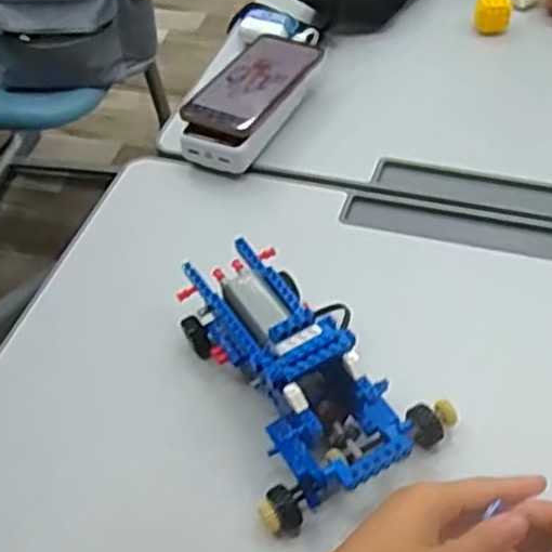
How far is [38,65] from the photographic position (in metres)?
1.27

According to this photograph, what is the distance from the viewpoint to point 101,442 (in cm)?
62.4

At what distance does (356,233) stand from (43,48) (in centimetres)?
81.5

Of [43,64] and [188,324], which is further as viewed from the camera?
[43,64]

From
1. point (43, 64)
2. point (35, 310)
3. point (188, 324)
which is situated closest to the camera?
point (188, 324)

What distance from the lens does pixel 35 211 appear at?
1.83 meters

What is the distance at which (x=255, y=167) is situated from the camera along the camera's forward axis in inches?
27.91

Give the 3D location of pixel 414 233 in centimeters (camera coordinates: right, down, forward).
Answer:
(12.2, -3.5, 63.5)

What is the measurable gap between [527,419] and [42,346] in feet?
1.31

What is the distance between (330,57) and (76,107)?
0.71 meters

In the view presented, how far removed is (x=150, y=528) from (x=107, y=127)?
1.44 metres

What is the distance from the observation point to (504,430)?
549 millimetres

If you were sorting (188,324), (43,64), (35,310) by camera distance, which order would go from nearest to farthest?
(188,324) < (35,310) < (43,64)

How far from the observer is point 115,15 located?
121.8 centimetres

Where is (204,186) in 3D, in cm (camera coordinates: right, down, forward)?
(-6.7, -8.0, 69.3)

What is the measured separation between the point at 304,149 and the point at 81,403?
32.8 cm

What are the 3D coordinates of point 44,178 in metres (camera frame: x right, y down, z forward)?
(-0.563, -0.229, 1.824)

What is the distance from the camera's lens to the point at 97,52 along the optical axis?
1.26 m

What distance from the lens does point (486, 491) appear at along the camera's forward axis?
1.275ft

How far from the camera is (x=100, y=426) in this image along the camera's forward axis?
624mm

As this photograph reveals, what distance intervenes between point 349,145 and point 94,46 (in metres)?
0.66

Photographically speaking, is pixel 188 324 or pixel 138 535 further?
pixel 138 535
